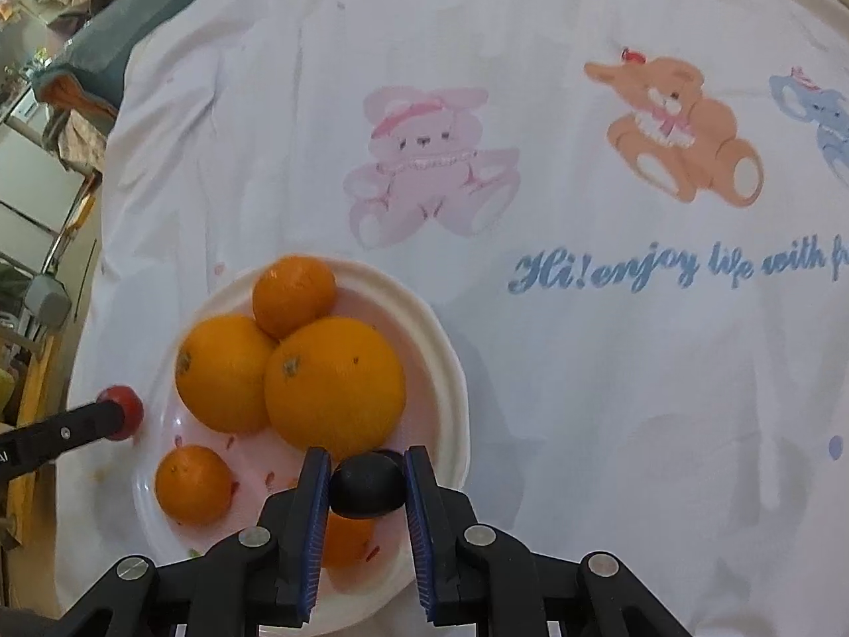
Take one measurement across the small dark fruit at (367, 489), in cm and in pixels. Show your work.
Real size ≈ 1.9 cm
Edge pixels: (363, 454), (371, 518)
Apparent size = √((371 - 363)² + (518 - 454)²) = 64 px
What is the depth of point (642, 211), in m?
0.16
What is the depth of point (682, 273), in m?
0.14
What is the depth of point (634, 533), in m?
0.12
